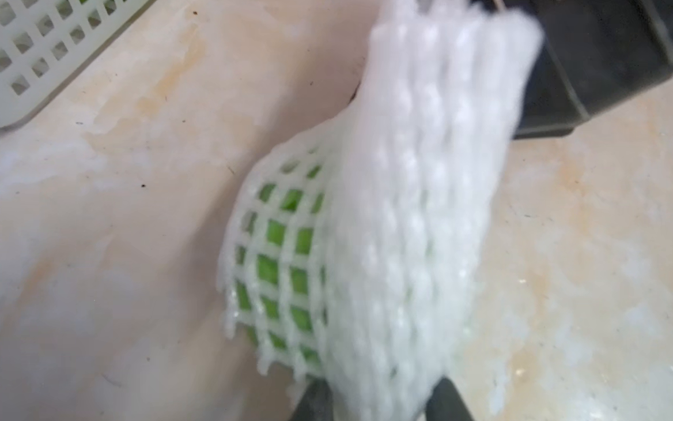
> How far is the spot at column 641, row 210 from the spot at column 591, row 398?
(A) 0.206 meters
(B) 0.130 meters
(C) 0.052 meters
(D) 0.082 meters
D
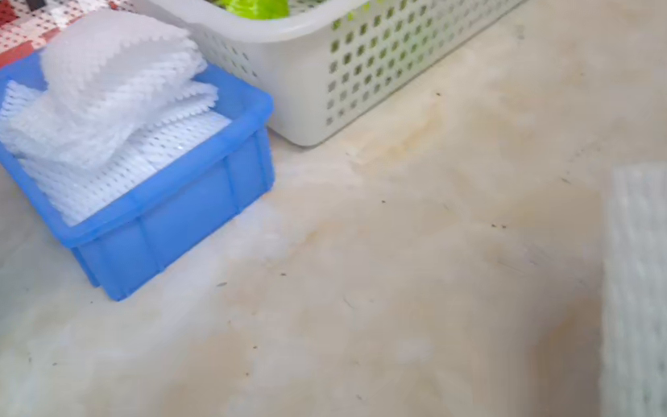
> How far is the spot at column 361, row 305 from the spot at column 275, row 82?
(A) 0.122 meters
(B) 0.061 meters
A
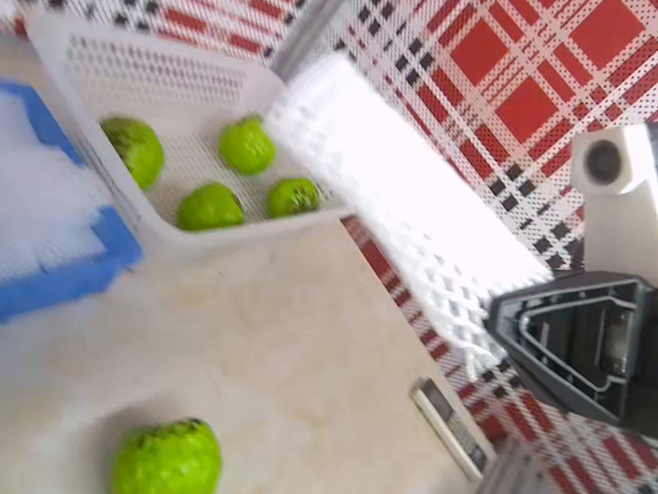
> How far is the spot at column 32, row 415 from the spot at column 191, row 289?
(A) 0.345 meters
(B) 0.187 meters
B
